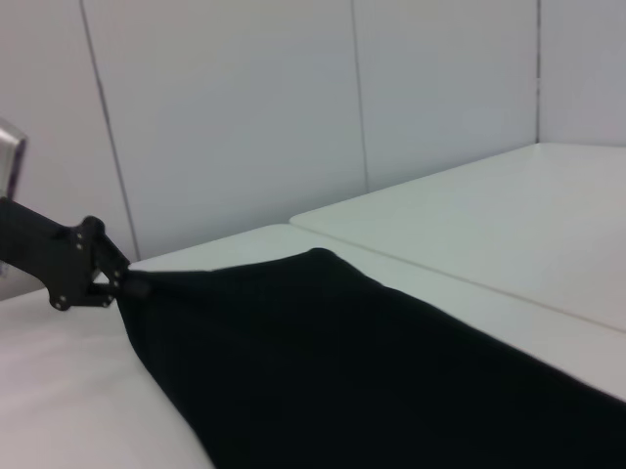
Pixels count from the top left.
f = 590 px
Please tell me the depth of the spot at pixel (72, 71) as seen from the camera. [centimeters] 71.8 centimeters
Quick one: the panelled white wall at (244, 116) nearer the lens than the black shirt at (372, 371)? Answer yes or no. no
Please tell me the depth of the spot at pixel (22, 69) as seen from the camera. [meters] 0.689 meters
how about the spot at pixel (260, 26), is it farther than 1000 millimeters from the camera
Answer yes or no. no
